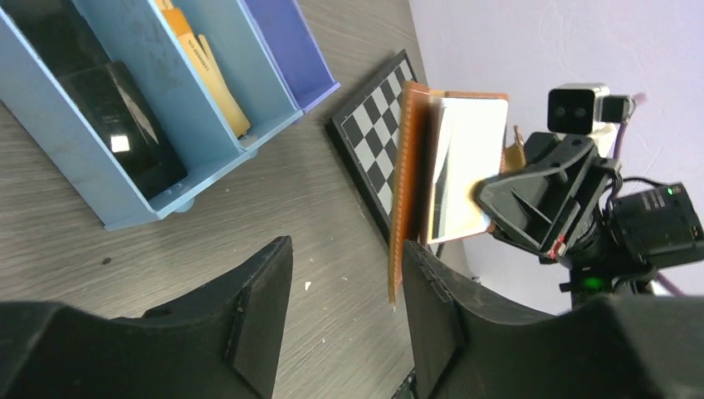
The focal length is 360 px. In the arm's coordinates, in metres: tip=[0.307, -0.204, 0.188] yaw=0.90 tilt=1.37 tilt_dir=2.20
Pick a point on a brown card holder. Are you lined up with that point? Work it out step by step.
Brown card holder: at (418, 110)
Where the gripper would land if lowered vertically: (144, 281)
Gap right in the picture ≈ 0.058 m
Gap up in the picture ≈ 0.093 m
Picture right, in the arm's axes = (cos(yaw), sin(yaw)) = (cos(0.90), sin(0.90)) = (0.622, 0.783)
Picture up, in the arm's axes = (-sin(yaw), cos(yaw)) = (-0.783, 0.622)
Move = gap right × picture right + gap up × picture up = 0.058 × (0.622, 0.783) + 0.093 × (-0.783, 0.622) = (-0.037, 0.103) m
New position = tip + move = (0.307, -0.204) + (-0.037, 0.103) = (0.270, -0.101) m
Length of the move = √((-0.037)² + 0.103²) = 0.109 m
Lined up (within 0.02 m)? 0.109 ≥ 0.02, so no
